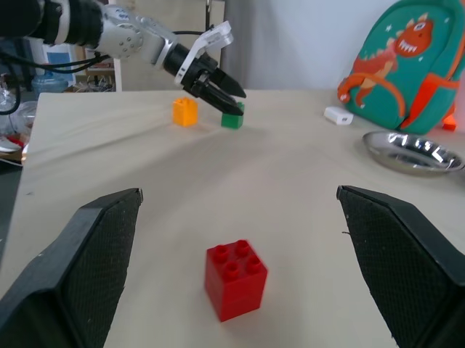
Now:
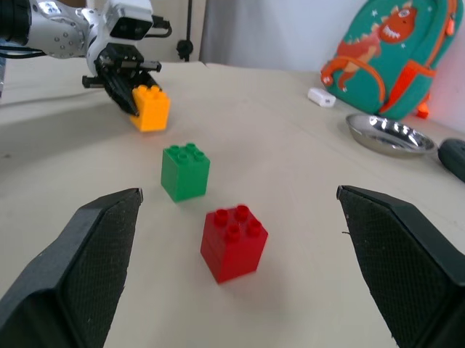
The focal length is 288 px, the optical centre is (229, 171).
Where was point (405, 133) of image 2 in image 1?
[427, 149]
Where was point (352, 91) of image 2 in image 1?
[369, 108]
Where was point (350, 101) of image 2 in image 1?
[369, 117]
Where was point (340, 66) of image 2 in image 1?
[356, 83]
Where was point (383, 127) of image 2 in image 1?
[403, 145]
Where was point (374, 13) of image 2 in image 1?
[389, 28]
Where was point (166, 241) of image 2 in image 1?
[170, 276]
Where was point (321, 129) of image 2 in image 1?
[337, 150]
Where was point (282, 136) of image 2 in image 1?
[295, 160]
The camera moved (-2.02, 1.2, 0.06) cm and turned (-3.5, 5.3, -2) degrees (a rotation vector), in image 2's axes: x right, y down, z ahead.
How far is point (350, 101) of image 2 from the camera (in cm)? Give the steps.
Match in image 1: (369, 117)
Lens distortion: small
Without the rotation = (369, 117) rotated by (3.5, -5.3, 2) degrees = (341, 105)
Parallax in x = 341 - 350 = -9 px, too small to triangulate
Depth ≈ 65.1 cm
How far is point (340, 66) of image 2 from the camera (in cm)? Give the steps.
Match in image 1: (356, 83)
Lens distortion: small
Without the rotation = (356, 83) rotated by (3.5, -5.3, 2) degrees = (331, 71)
Parallax in x = 331 - 340 = -9 px, too small to triangulate
Depth ≈ 67.3 cm
